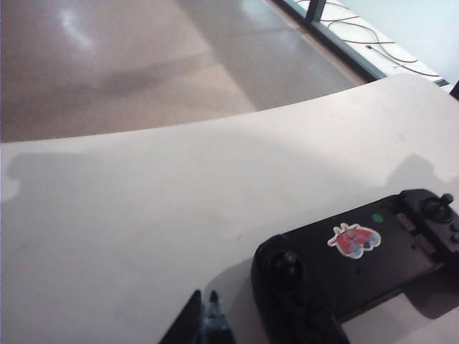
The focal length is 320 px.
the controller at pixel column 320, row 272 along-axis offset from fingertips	5.2 inches.
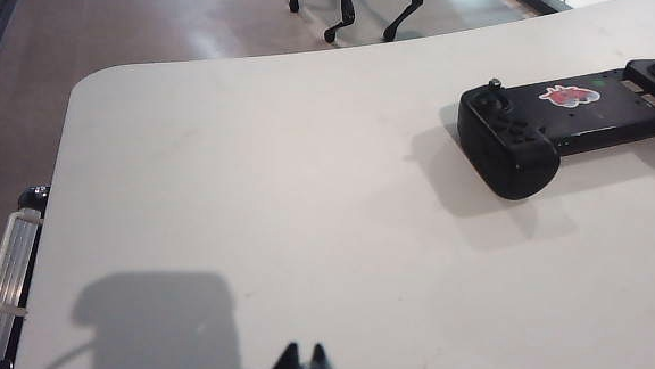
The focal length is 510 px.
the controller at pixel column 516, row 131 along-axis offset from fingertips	11.1 inches.
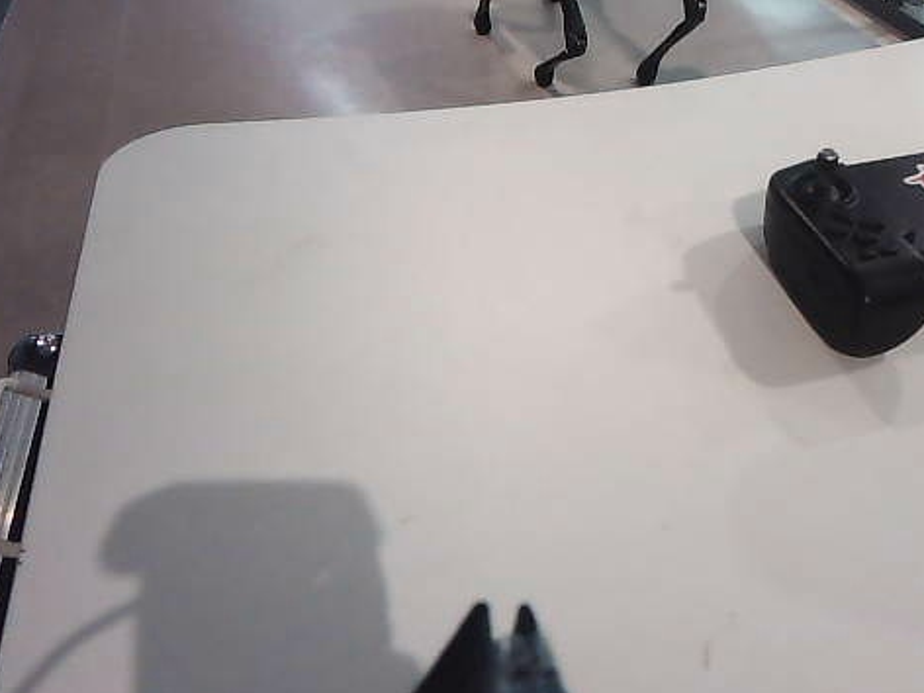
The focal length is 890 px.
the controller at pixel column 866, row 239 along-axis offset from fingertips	11.1 inches.
